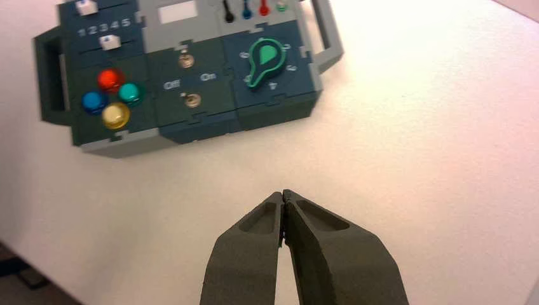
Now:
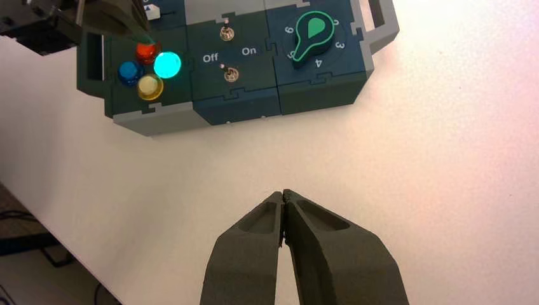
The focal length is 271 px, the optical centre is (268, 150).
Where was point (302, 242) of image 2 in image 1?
on the gripper
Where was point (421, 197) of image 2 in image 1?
[374, 197]
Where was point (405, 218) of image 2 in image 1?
[361, 217]
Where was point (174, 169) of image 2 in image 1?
[146, 188]
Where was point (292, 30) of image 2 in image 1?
[247, 55]
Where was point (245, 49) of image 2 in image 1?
[205, 75]
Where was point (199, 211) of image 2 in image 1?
[173, 226]
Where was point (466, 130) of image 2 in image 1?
[410, 134]
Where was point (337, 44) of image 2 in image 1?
[289, 67]
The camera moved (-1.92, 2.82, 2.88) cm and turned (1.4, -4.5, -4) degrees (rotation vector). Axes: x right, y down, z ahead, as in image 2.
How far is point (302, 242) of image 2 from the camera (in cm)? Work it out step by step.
Match in image 1: it moves with the camera, so can't triangulate
Depth ≈ 10.0 cm
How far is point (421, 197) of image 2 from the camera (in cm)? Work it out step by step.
Match in image 1: (374, 197)
Lens distortion: small
With the camera's turn undone = (374, 197) rotated by (-1.4, 4.5, 4) degrees = (396, 214)
Disparity in x = 396 − 421 = -25 px
Pixels from centre = 396 − 268 = 128 px
Depth = (focal length × move right − pixels from centre × move ahead) / disparity = (271 × (-1.92) − 128 × 2.88) / (-25) = (-520.32 − 368.64) / (-25) = -888.96 / (-25) = 35.6 cm
